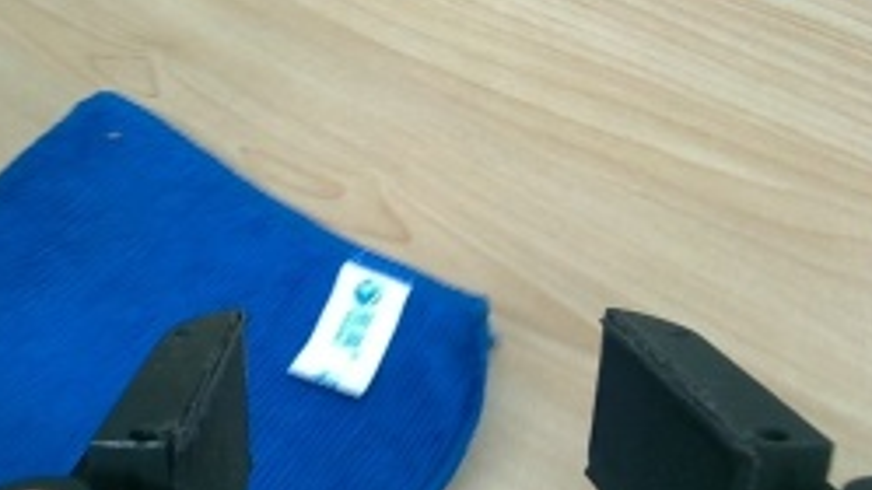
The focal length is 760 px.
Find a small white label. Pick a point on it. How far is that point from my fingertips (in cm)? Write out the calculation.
Where the fingertips would meet: at (419, 362), depth: about 11.2 cm
Small white label: at (337, 362), depth: about 19.4 cm
Forward = object depth - fingertip depth = 19.4 - 11.2 = 8.2 cm
Right of the fingertips: about -1.4 cm
Down from the fingertips: about 0.5 cm
Distance = sqrt(forward^2 + right^2 + down^2) = sqrt(8.2^2 + (-1.4)^2 + 0.5^2) = 8.3 cm
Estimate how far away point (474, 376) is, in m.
0.19
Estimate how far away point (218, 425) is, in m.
0.08
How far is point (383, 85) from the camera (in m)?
0.25
